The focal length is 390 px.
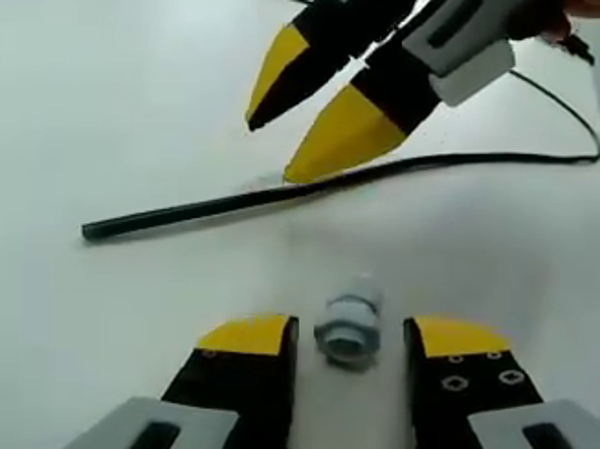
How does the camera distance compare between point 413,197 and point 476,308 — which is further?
point 413,197

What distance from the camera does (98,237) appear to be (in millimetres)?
142

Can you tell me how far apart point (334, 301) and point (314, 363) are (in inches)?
0.95

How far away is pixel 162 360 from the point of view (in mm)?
118

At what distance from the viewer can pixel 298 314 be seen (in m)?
0.146

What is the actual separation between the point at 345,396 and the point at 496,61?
0.131m

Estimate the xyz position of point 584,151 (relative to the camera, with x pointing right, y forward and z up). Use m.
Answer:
(0.335, 0.365, 0.072)

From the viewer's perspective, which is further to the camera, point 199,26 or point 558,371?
point 199,26

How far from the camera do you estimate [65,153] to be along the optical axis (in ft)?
0.544

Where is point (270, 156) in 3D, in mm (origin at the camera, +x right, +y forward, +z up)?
(-16, 209, 37)

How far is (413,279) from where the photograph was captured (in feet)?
0.565

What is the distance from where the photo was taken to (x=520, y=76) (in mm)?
525

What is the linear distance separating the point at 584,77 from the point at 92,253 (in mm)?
1182

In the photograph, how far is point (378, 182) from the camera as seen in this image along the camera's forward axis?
0.219 meters

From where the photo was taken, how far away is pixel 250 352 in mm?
94

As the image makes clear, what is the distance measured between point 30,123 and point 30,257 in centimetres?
9.0

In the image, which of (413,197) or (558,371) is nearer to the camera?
(558,371)

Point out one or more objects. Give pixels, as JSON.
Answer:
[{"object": "small pale cable gland", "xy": [349, 328]}]
